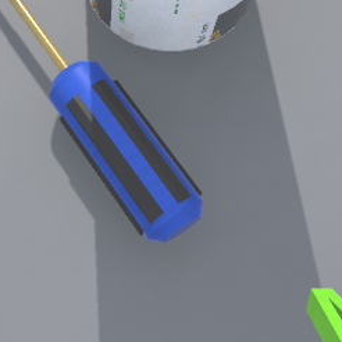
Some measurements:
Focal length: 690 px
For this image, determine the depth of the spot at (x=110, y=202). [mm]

Estimated at 201 mm.

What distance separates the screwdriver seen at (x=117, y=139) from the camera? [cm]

Close to 18.8 cm.

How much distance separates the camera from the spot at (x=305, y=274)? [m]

0.201 m.

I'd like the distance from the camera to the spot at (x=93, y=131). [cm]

I'd estimate 18.8 cm.

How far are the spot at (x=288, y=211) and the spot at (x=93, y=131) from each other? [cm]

Straight line: 6.1 cm.

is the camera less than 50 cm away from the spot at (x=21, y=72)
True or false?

true

